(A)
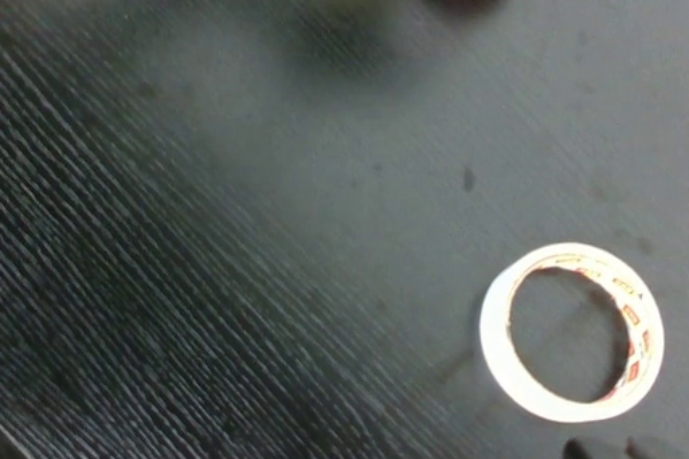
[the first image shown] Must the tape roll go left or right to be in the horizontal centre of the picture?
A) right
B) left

B)

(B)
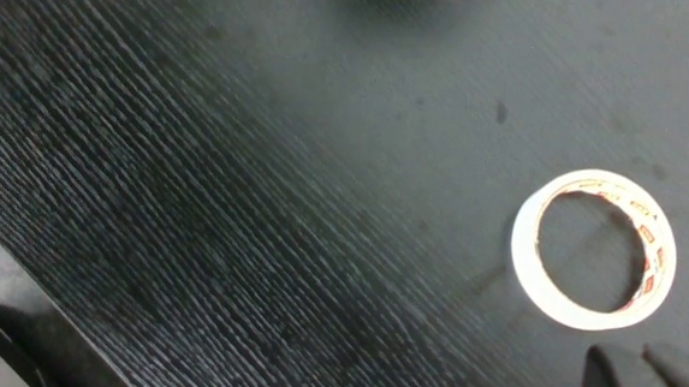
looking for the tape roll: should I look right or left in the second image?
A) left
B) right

B)

